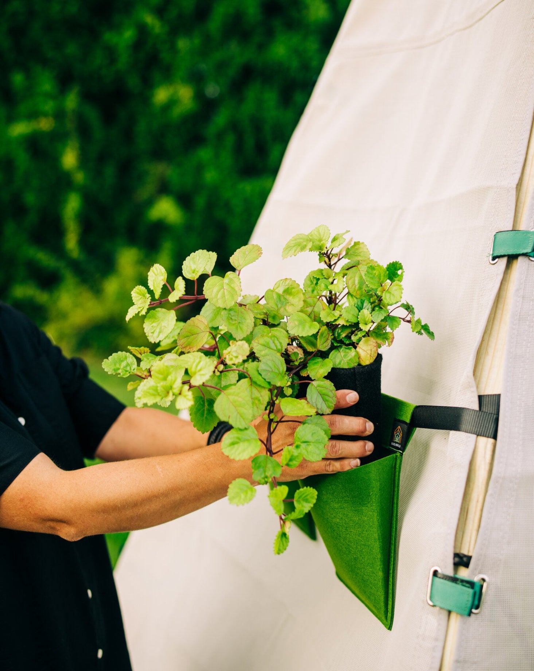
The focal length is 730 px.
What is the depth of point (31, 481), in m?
0.911
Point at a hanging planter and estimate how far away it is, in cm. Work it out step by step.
Location: (274, 381)
Opposite edges: (205, 249), (390, 625)
Apparent size = √((390 − 205)² + (625 − 249)²) = 419 px
Actual size ≈ 49.0 cm
Depth = focal length × actual size / apparent size = 730 × 49.0 / 419 = 85.4 cm
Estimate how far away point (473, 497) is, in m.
0.825
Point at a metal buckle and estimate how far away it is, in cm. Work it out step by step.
Location: (484, 586)
Opposite edges: (476, 614), (483, 574)
Apparent size = √((483 − 476)² + (614 − 574)²) = 41 px
Actual size ≈ 4.5 cm
Depth = focal length × actual size / apparent size = 730 × 4.5 / 41 = 80.1 cm
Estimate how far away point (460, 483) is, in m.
0.826
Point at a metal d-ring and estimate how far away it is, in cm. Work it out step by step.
Location: (430, 583)
Opposite edges: (428, 605), (435, 566)
Apparent size = √((435 − 428)² + (605 − 566)²) = 40 px
Actual size ≈ 4.5 cm
Depth = focal length × actual size / apparent size = 730 × 4.5 / 40 = 82.1 cm
